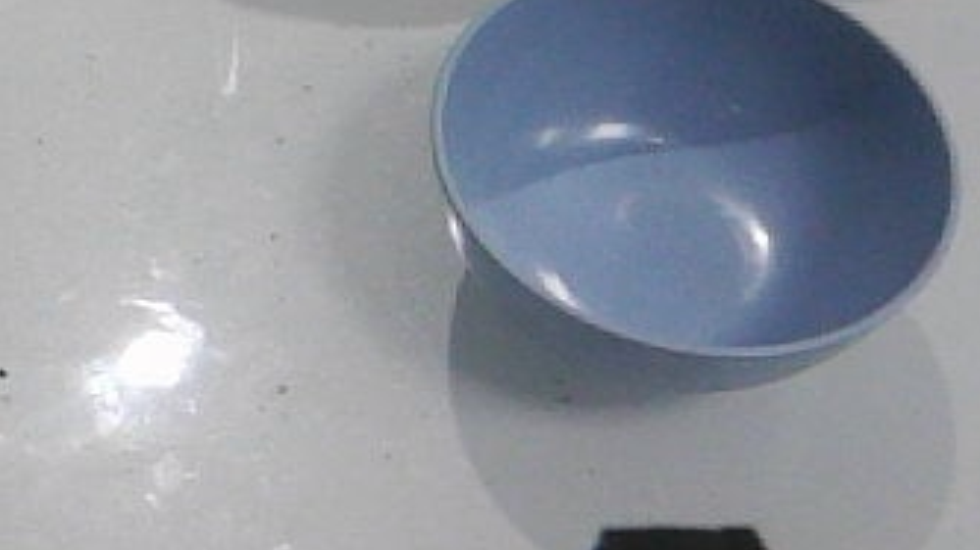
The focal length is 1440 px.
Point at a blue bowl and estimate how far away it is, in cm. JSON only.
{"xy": [696, 169], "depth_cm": 43.1}
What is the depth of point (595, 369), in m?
0.402
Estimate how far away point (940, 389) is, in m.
0.398
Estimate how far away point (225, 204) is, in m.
0.434
